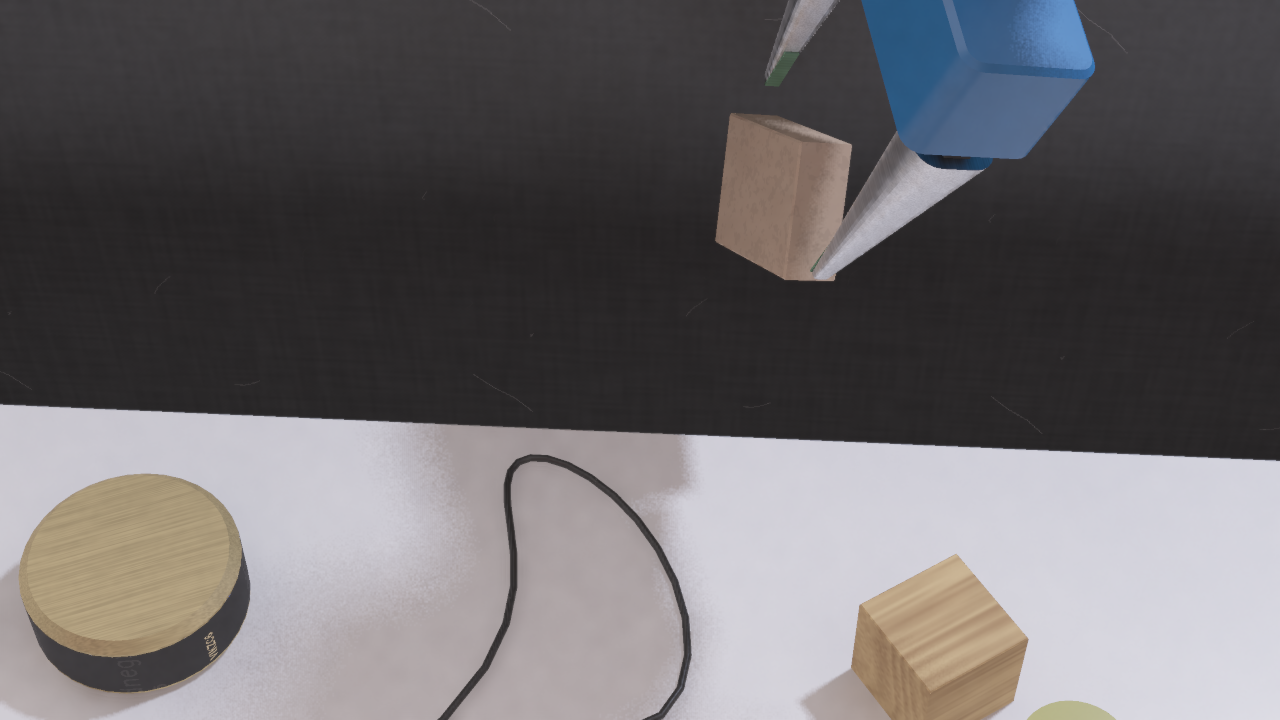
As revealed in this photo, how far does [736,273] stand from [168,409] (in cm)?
30.8

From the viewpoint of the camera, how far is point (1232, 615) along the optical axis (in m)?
0.887

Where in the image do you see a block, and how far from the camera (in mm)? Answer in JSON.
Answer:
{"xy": [938, 647], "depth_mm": 825}

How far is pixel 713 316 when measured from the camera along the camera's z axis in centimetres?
106.0

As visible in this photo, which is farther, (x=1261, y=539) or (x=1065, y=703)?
(x=1261, y=539)

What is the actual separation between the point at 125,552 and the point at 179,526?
0.023 meters

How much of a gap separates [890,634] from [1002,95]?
0.713ft

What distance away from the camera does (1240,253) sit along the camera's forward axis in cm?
100.7

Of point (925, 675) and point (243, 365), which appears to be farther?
point (243, 365)

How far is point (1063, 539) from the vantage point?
911 mm

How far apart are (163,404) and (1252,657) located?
553 mm

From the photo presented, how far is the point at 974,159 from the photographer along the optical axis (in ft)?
2.492

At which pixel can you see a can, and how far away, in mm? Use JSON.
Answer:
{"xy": [135, 583], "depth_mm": 855}

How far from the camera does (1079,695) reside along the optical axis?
864 mm

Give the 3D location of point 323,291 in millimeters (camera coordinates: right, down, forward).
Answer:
(-149, -32, 1062)

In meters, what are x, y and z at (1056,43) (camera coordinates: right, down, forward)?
(0.133, -0.101, 0.720)

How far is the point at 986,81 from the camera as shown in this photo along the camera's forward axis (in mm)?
710

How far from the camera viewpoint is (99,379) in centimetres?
112.3

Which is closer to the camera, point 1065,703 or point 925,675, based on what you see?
point 1065,703
